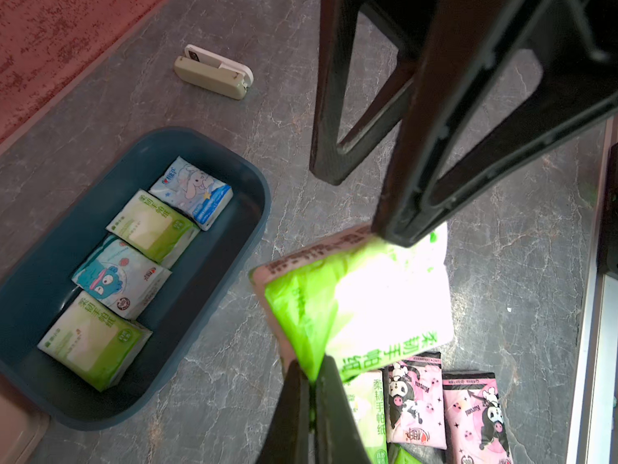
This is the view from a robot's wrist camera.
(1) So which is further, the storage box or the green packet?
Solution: The storage box
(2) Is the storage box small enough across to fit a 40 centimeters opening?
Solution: Yep
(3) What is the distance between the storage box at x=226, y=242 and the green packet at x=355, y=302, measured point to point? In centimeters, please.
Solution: 26.2 centimeters
